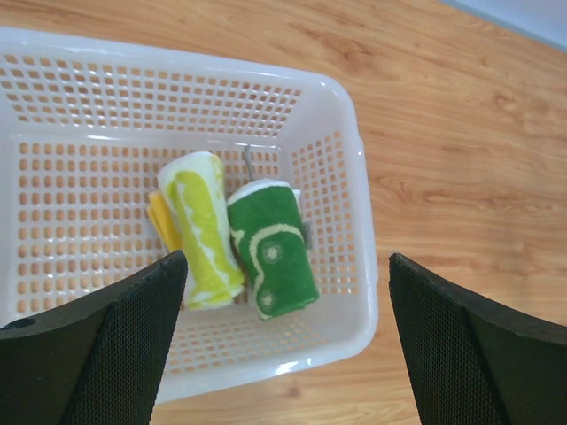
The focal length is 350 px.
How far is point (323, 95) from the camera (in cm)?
33.5
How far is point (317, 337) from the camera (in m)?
0.311
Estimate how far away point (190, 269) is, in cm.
29.8
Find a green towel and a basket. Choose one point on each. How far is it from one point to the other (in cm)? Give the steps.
Green towel: pixel (264, 217), depth: about 32.5 cm
Basket: pixel (97, 114), depth: about 31.5 cm
Offset in the image plane: about 18.0 cm
Depth offset = 32.5 - 31.5 = 1.0 cm
Distance = sqrt(offset in the image plane^2 + depth offset^2) = sqrt(18.0^2 + 1.0^2) = 18.0 cm
